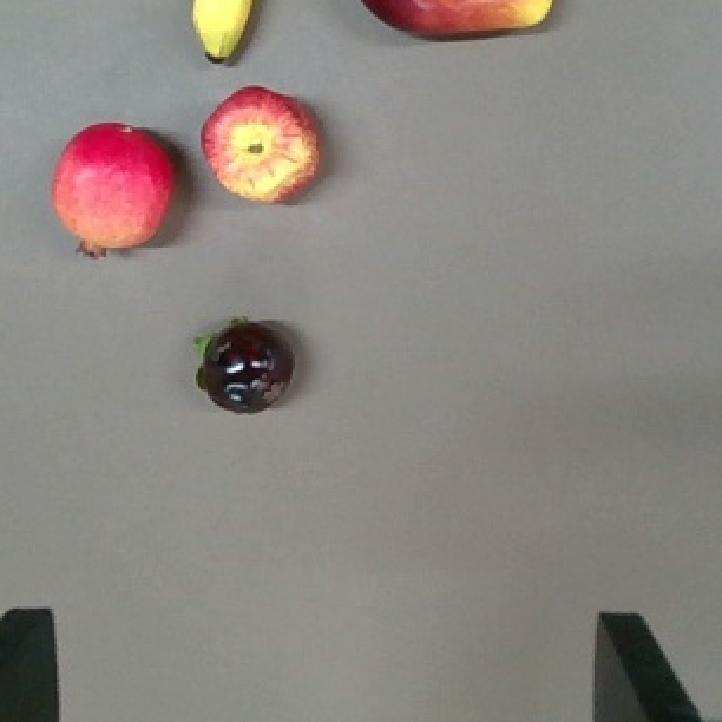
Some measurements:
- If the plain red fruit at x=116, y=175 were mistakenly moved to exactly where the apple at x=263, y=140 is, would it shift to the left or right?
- Right.
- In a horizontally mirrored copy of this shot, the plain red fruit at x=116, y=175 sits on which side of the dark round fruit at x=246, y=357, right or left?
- Right.
